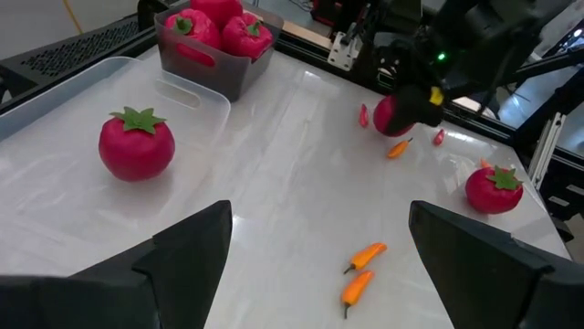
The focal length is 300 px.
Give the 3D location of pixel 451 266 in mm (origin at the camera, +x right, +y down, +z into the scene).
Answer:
(45, 28, 85)

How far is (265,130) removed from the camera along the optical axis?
0.422 metres

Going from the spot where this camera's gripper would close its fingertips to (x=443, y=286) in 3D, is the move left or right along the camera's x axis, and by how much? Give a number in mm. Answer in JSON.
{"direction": "right", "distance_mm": 35}

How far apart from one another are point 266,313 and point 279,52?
1.630 feet

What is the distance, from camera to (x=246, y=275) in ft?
0.900

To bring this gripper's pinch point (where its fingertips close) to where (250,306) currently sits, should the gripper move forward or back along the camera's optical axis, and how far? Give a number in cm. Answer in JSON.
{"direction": "forward", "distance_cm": 14.8}

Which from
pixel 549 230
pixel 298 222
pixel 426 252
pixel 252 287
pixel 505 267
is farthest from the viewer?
pixel 549 230

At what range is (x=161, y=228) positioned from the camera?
280 mm

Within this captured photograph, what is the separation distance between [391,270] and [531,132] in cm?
50.2

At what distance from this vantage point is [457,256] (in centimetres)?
8.2

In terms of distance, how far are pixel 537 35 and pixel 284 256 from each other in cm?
33.0

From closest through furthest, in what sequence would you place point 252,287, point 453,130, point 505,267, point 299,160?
point 505,267
point 252,287
point 299,160
point 453,130

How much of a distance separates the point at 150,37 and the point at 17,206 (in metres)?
0.338

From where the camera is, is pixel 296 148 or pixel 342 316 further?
pixel 296 148

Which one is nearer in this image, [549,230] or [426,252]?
[426,252]

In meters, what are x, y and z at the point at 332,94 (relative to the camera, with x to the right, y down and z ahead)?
(0.071, -0.136, 0.548)

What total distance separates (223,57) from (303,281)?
301 mm

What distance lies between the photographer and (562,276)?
5.6 cm

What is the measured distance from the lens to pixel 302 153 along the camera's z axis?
411 millimetres

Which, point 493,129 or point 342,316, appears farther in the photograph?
point 493,129

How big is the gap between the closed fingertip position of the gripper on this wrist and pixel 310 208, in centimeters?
24.2

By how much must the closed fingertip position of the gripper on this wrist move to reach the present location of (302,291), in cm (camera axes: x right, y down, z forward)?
(-0.2, 9.7, 17.0)

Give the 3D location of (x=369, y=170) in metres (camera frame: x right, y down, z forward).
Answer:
(0.108, 0.004, 0.429)

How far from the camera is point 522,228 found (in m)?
0.443

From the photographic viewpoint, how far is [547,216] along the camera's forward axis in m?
0.484

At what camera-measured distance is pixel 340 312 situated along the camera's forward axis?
0.908 feet

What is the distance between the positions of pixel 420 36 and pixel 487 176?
0.213m
